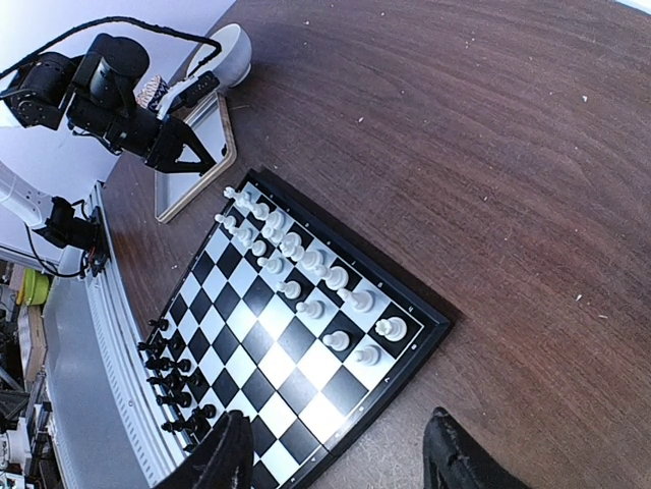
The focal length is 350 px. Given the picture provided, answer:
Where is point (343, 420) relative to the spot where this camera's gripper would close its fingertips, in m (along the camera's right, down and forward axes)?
(0.008, 0.084, 0.154)

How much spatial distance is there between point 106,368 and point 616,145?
74.0cm

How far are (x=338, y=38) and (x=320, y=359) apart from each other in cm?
39.7

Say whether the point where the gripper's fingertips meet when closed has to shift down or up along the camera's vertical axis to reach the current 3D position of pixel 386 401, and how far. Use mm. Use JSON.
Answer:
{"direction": "down", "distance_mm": 64}

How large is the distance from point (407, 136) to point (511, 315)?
7.33 inches

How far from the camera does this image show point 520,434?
191mm

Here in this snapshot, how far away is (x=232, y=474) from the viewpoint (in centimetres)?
7.4

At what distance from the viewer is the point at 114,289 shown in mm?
531

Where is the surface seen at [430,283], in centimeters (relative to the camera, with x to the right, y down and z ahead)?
(7.8, 3.2, 26.1)

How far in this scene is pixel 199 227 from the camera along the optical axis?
1.434ft

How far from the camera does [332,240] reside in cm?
30.0

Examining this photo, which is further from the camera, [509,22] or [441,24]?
[441,24]

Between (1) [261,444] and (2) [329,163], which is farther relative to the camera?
(2) [329,163]

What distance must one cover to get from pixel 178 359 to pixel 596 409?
1.348ft

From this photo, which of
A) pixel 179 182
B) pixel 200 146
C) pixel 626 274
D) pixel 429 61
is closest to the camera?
pixel 626 274

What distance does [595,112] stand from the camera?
220mm

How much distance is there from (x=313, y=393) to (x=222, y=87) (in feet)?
1.466

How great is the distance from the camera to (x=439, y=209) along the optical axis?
10.84 inches

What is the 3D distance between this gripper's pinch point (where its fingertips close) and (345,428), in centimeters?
17.7

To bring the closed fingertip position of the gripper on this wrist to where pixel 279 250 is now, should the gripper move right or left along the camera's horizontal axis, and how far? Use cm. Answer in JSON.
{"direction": "left", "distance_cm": 5.1}

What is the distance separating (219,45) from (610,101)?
0.515 meters

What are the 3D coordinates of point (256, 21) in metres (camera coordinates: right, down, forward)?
(-0.141, -0.419, 0.558)

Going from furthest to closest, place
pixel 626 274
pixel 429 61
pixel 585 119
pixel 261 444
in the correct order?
pixel 429 61
pixel 261 444
pixel 585 119
pixel 626 274

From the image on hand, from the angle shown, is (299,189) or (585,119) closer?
(585,119)

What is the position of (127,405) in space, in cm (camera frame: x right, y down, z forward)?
(-30.8, 24.8, 42.1)

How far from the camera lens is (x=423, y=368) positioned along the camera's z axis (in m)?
0.244

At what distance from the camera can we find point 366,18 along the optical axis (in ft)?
1.305
